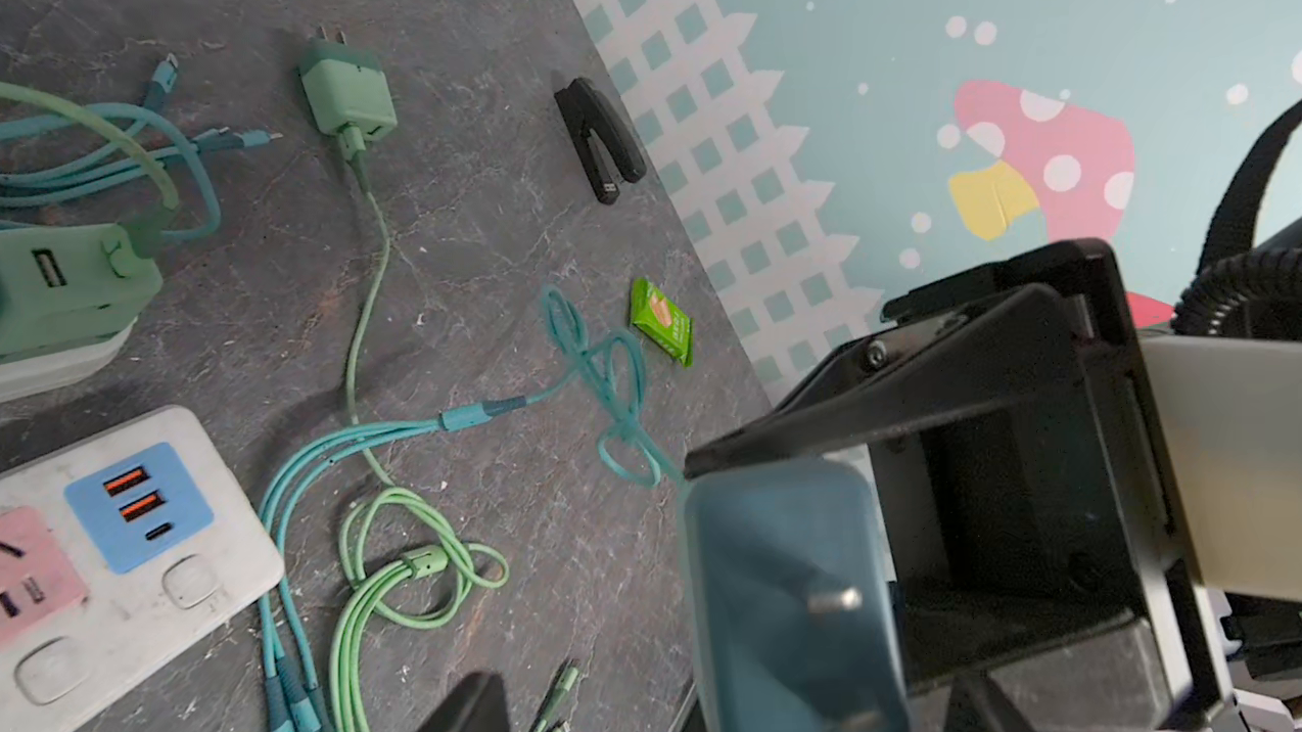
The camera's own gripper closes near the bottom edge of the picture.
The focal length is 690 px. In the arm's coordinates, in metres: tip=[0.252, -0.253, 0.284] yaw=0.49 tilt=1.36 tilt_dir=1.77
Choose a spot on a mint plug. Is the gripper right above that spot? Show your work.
Mint plug: pixel (58, 286)
Spot straight below the gripper: (708, 714)
Offset right in the image ≈ -0.087 m
Offset up in the image ≈ 0.124 m
Image right, in the arm's axes = (cos(yaw), sin(yaw)) = (cos(0.49), sin(0.49)) = (0.882, 0.471)
Image up, in the arm's axes = (-sin(yaw), cos(yaw)) = (-0.471, 0.882)
Move = offset right · image right + offset up · image up = -0.087 · (0.882, 0.471) + 0.124 · (-0.471, 0.882) = (-0.135, 0.068) m
Goal = tip + move = (0.252, -0.253) + (-0.135, 0.068) = (0.117, -0.185) m
Distance to move = √((-0.135)² + 0.068²) = 0.151 m
Lined up (within 0.02 m)? 0.151 ≥ 0.02, so no
